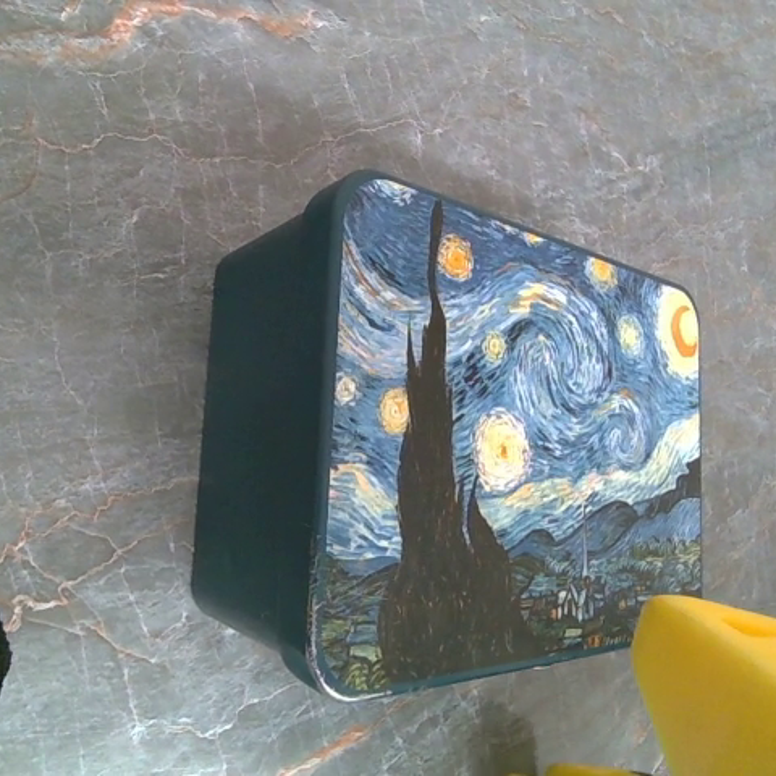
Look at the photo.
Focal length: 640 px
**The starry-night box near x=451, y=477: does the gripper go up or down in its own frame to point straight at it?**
down

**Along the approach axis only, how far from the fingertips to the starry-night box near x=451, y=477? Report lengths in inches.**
2.8 in

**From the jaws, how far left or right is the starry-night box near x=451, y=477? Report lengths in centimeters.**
3.5 cm to the right

